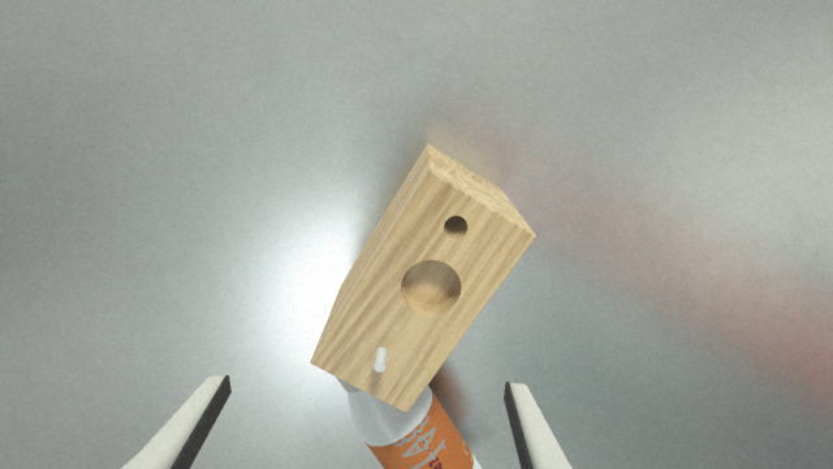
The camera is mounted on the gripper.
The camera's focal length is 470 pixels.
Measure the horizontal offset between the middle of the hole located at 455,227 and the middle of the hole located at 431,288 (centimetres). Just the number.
2.5

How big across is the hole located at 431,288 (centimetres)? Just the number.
2.2

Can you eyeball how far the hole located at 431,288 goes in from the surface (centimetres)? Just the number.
0.9

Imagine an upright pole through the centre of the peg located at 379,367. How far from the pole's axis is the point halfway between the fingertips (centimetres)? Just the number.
2.7

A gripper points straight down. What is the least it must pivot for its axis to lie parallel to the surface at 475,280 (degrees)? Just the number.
90

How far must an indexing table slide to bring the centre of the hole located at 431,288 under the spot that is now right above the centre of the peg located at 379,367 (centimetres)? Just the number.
3.3

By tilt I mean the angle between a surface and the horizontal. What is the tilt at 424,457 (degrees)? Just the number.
21

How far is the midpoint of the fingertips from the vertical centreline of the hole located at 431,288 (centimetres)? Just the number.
1.7

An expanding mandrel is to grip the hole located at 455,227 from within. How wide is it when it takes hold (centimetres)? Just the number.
0.9

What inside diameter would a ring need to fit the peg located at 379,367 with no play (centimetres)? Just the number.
0.4

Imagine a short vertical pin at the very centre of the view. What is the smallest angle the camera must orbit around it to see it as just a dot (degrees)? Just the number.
18

